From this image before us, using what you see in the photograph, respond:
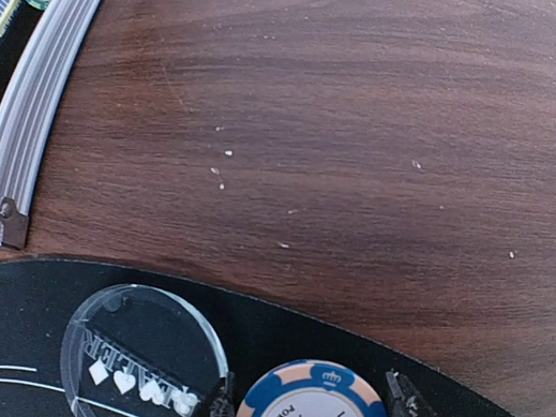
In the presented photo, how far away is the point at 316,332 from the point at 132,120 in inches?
4.38

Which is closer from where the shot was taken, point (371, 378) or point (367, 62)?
point (371, 378)

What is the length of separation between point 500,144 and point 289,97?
0.09m

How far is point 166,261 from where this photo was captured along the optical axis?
0.12 metres

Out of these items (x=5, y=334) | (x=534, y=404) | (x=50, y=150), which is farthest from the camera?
(x=50, y=150)

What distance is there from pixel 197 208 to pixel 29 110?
91 millimetres

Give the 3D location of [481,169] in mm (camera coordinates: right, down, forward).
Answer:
(76, -14, 121)

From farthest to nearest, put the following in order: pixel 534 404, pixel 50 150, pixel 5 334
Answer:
pixel 50 150 > pixel 5 334 > pixel 534 404

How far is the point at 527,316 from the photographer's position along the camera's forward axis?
0.10 meters

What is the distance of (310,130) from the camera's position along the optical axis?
13.3 centimetres

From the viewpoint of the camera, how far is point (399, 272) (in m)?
0.11

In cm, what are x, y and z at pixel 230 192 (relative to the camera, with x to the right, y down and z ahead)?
(-1.7, -0.6, 12.8)

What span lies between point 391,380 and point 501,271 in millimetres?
58

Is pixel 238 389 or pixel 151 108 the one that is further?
pixel 151 108

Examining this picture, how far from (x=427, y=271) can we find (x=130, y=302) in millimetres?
99

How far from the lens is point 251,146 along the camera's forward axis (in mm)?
133

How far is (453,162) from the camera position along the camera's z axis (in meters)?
0.12

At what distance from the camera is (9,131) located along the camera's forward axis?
0.12 meters

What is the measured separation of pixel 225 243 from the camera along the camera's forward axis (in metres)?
0.12

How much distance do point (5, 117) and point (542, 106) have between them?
0.745 ft

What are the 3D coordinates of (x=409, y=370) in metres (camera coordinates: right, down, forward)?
(0.040, 0.051, 0.101)

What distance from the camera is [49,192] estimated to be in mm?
138

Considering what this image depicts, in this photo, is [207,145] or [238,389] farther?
[207,145]
